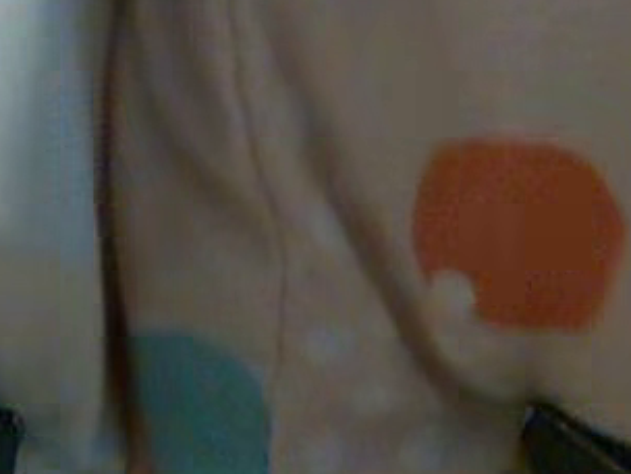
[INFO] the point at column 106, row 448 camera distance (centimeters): 10.5
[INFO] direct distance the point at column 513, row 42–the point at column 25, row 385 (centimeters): 6.3
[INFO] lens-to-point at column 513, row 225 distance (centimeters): 9.4
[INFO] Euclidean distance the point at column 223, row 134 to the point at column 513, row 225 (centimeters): 3.3
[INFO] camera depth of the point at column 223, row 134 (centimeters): 8.2
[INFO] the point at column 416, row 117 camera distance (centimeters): 8.5
